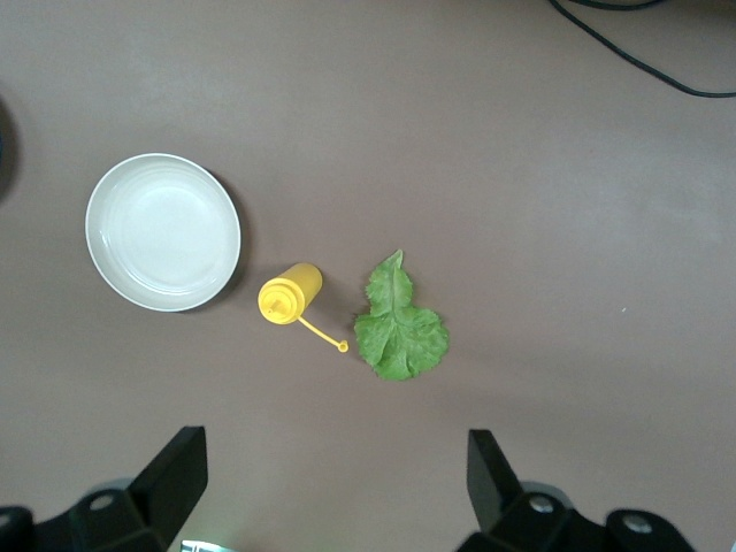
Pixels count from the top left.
Q1. what's the side-to-side gap from the fingers to the yellow squeeze bottle
Give it in centimeters. Just the number. Positive means right.
A1. -7.1

Q2. Is the gripper going to be short of the yellow squeeze bottle even after moving 20 centimeters in the direction it points? (Y/N)
A2. Y

Q3. up or down, gripper frame, gripper line to the yellow squeeze bottle, how far
Give it in centimeters. Just the number. Count up as positive.
A3. +1.1

Q4. To grab the green lettuce leaf, do I steer left or right?
A4. right

